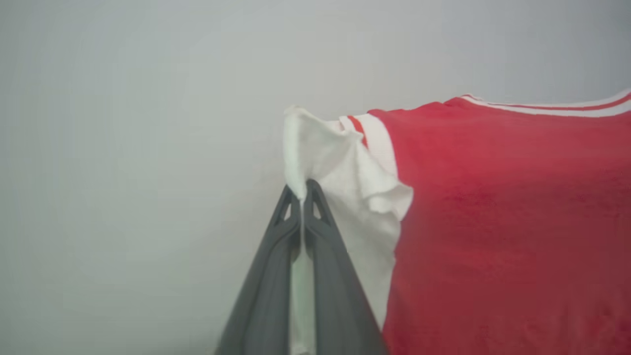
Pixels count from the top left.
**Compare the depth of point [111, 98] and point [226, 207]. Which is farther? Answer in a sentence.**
Checking point [111, 98] against point [226, 207], the farther from the camera turns out to be point [226, 207].

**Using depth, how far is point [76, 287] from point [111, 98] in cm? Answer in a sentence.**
In the real scene, point [76, 287] and point [111, 98] are separated by 34.1cm, point to point.

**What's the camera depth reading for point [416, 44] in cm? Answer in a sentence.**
Relative to the camera, point [416, 44] sits at a depth of 38.0cm.

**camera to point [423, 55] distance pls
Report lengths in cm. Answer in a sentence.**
The distance from the camera to point [423, 55] is 38.7cm.

